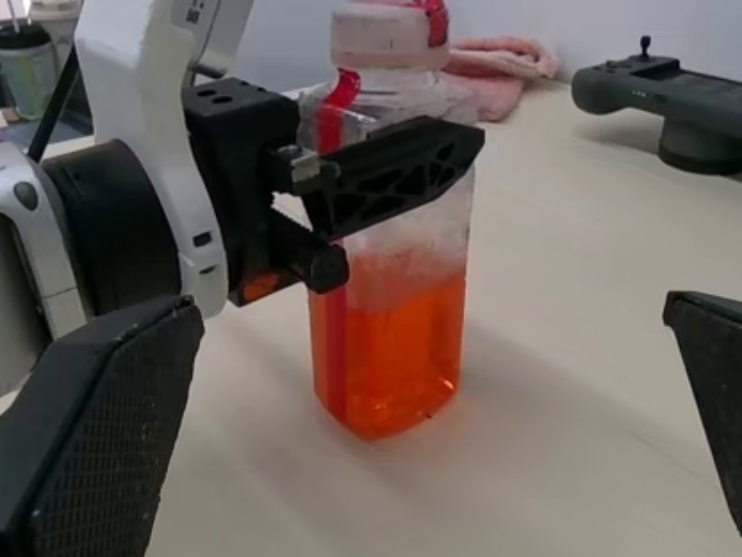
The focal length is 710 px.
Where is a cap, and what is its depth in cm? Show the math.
Position in the image: (377, 29)
Edge pixels: (332, 33), (446, 33)
Size in pixels = 446 − 332 = 114 px
True size ≈ 3.6 cm
Distance from the camera = focal length × true size ÷ size in pixels = 710 × 3.6 ÷ 114 = 22.4 cm
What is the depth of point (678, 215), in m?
0.449
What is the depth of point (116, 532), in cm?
7.1
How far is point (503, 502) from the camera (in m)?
0.239
